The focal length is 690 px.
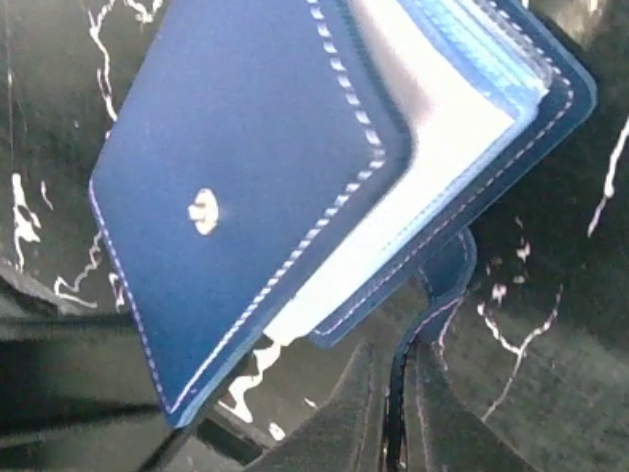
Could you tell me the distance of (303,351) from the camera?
205 mm

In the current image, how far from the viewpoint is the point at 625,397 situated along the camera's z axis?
153mm

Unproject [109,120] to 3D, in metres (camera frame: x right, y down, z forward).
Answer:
(-0.055, -0.031, 0.199)

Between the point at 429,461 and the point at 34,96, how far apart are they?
17.3cm

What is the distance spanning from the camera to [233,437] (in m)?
0.270

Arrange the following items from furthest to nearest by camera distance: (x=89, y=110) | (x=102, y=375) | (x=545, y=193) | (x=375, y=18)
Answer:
(x=89, y=110) > (x=102, y=375) > (x=545, y=193) > (x=375, y=18)

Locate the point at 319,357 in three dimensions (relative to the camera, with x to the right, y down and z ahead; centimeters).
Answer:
(0.2, 3.6, 20.2)

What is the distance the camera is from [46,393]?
159mm

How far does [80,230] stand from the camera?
0.231m

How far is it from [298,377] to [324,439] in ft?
0.404

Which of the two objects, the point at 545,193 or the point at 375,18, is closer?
the point at 375,18

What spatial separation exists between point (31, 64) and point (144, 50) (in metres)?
0.044

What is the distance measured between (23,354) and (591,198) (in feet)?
0.405

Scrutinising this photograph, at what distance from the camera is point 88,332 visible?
0.165 metres

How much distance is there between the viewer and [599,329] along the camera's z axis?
0.486 feet

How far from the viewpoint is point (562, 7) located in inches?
4.76

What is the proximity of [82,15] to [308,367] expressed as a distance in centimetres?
11.2

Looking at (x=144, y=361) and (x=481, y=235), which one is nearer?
(x=481, y=235)

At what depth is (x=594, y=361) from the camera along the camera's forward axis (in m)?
0.153

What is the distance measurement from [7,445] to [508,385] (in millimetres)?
114

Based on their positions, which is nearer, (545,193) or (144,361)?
(545,193)

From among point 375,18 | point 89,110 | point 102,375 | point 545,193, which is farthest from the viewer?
point 89,110

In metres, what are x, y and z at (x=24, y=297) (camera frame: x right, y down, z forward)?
(-0.116, 0.025, 0.296)
